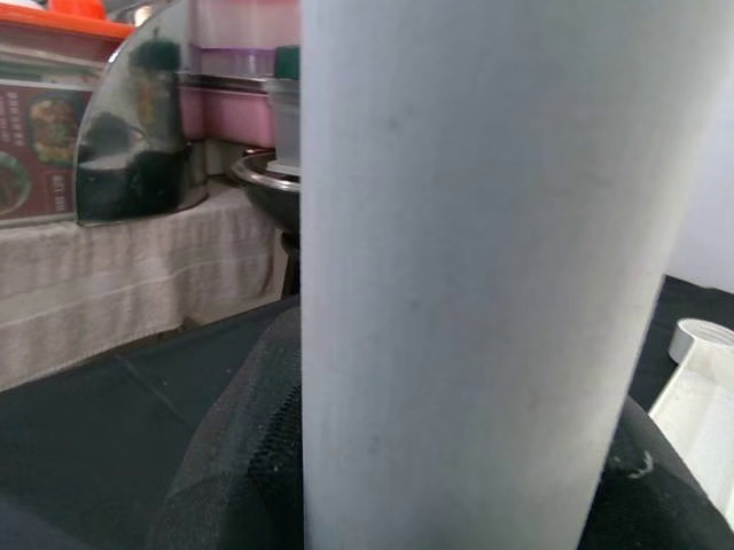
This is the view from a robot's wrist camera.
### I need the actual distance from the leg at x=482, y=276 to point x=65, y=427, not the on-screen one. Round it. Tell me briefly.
Roughly 33 cm.

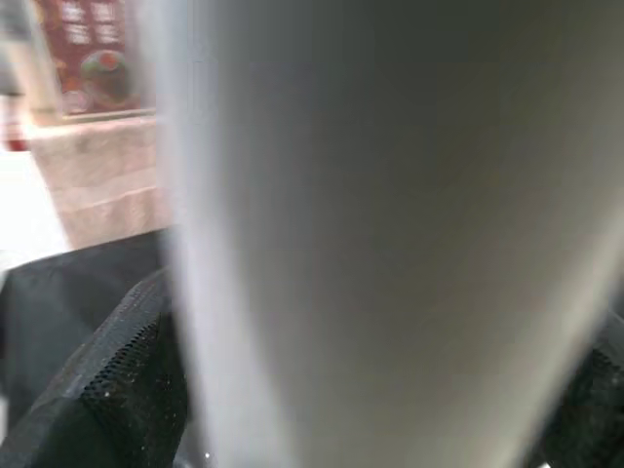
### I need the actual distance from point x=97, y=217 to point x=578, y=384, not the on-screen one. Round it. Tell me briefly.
Roughly 75 cm.

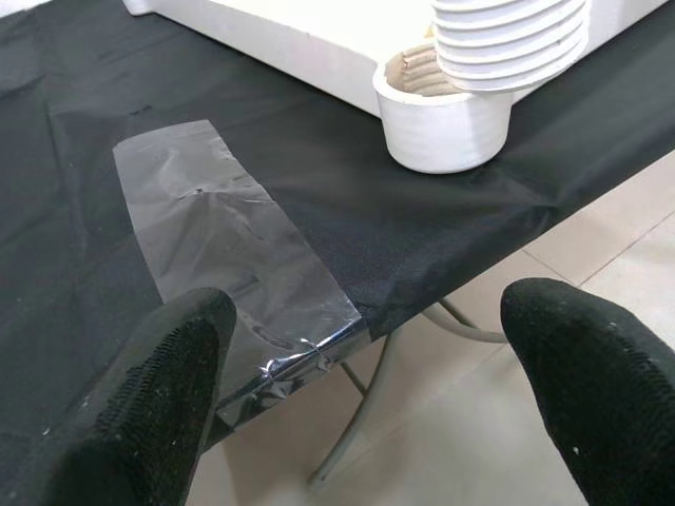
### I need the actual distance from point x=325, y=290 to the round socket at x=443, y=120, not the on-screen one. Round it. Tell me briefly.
Roughly 8 cm.

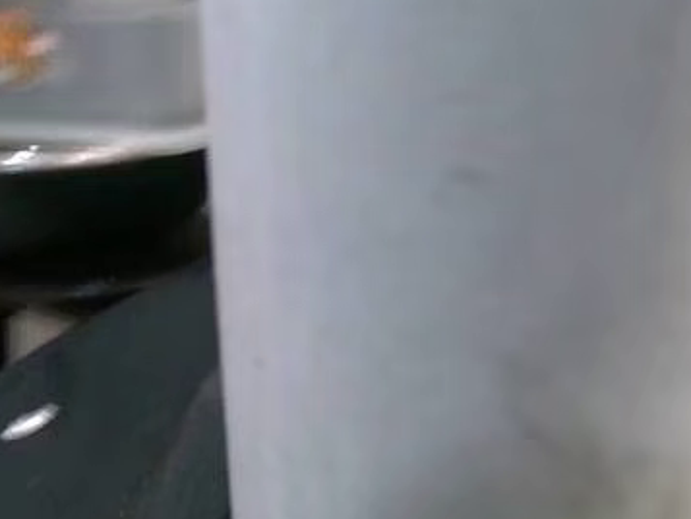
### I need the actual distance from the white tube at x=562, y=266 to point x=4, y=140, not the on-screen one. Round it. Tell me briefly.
Roughly 64 cm.

